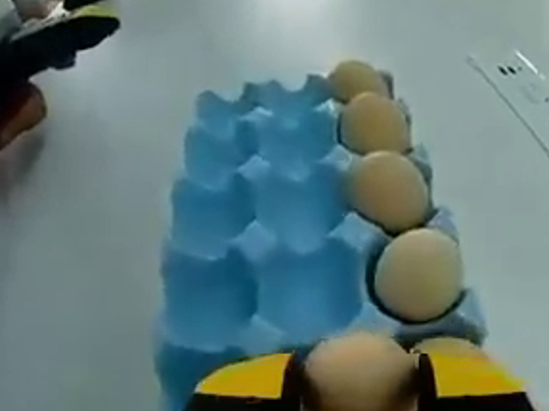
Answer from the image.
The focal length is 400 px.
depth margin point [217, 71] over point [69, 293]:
0.13 m
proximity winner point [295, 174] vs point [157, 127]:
point [295, 174]
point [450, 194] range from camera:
0.23 m
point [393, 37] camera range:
0.36 m
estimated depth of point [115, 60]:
0.42 m
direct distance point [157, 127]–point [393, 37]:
0.24 m
